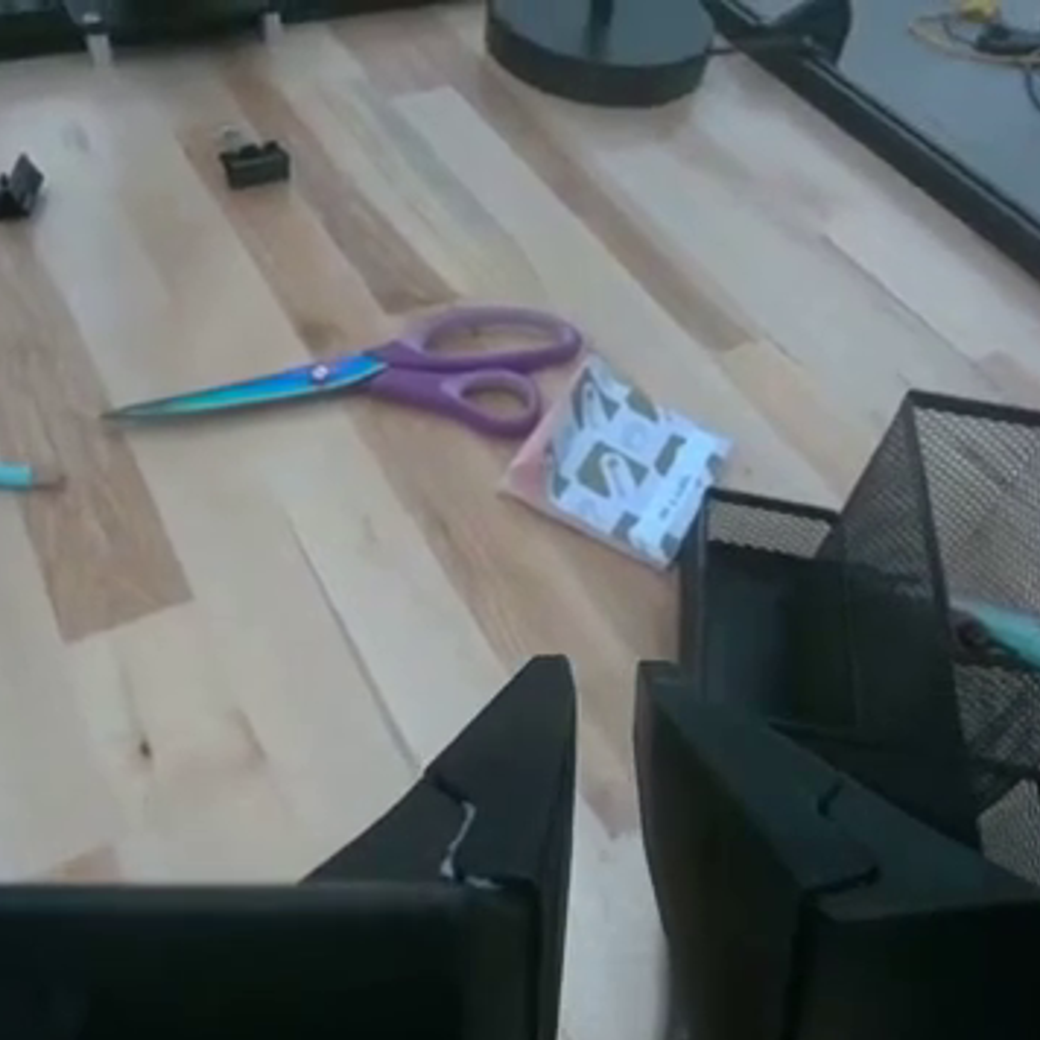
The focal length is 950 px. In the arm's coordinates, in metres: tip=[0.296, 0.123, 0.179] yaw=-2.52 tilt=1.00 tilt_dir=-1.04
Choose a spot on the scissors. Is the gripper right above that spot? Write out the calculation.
Scissors: pixel (398, 369)
Going straight down, the gripper lands at: (460, 1010)
Gap right in the image ~ -0.036 m
Gap up in the image ~ 0.257 m
Image right, in the arm's axes = (cos(yaw), sin(yaw)) = (cos(-2.52), sin(-2.52)) = (-0.813, -0.582)
Image up, in the arm's axes = (-sin(yaw), cos(yaw)) = (0.582, -0.813)
Move = gap right * image right + gap up * image up = -0.036 * (-0.813, -0.582) + 0.257 * (0.582, -0.813) = (0.179, -0.188) m
Goal = tip + move = (0.296, 0.123) + (0.179, -0.188) = (0.475, -0.065) m
Distance to move = sqrt(0.179**2 + (-0.188)**2) = 0.260 m
Lined up (within 0.02 m)? 0.260 >= 0.02, so no
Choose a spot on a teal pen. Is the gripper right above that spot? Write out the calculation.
Teal pen: pixel (1, 480)
Going straight down, the gripper lands at: (460, 1010)
Gap right in the image ~ -0.183 m
Gap up in the image ~ 0.181 m
Image right, in the arm's axes = (cos(yaw), sin(yaw)) = (cos(-2.52), sin(-2.52)) = (-0.813, -0.582)
Image up, in the arm's axes = (-sin(yaw), cos(yaw)) = (0.582, -0.813)
Move = gap right * image right + gap up * image up = -0.183 * (-0.813, -0.582) + 0.181 * (0.582, -0.813) = (0.254, -0.041) m
Goal = tip + move = (0.296, 0.123) + (0.254, -0.041) = (0.550, 0.082) m
Distance to move = sqrt(0.254**2 + (-0.041)**2) = 0.257 m
Lined up (within 0.02 m)? 0.257 >= 0.02, so no
